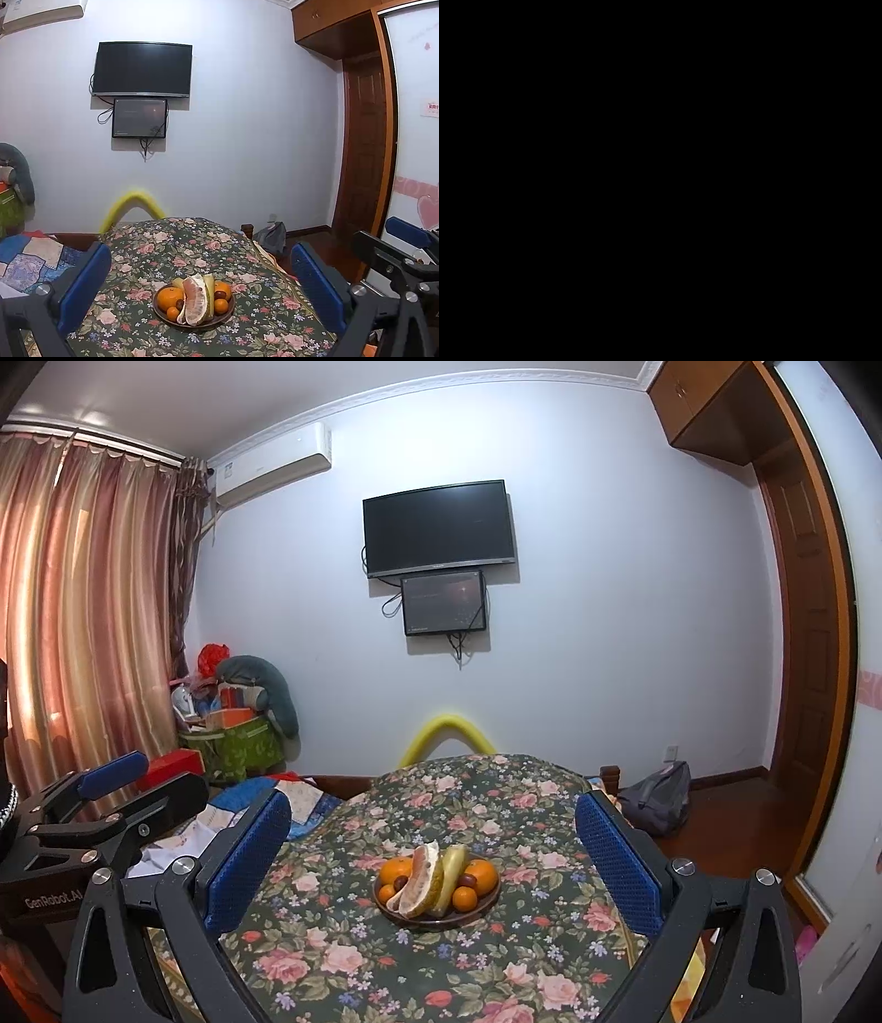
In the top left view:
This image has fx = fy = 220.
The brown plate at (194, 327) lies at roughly 0.37 metres from the camera.
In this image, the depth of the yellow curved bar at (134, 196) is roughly 1.56 metres.
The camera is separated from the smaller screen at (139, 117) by 1.44 metres.
